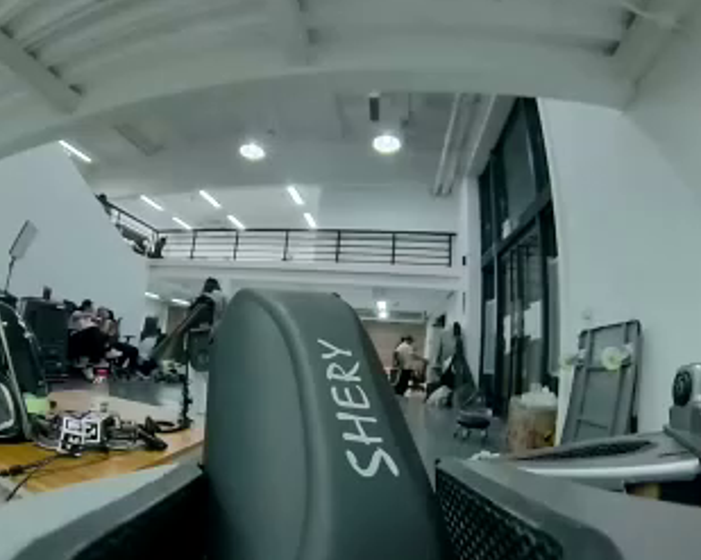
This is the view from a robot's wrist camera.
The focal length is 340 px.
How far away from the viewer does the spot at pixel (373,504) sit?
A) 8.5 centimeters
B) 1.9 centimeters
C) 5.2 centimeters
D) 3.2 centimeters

A) 8.5 centimeters

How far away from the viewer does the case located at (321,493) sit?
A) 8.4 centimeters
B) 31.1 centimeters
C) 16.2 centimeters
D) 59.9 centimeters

A) 8.4 centimeters

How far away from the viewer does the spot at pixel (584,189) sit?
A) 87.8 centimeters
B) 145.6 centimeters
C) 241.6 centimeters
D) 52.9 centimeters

C) 241.6 centimeters

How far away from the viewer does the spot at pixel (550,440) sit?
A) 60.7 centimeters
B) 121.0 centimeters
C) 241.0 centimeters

C) 241.0 centimeters

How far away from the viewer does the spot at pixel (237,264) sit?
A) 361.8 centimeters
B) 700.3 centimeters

B) 700.3 centimeters

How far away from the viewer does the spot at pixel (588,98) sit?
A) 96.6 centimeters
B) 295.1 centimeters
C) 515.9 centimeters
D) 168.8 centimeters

D) 168.8 centimeters

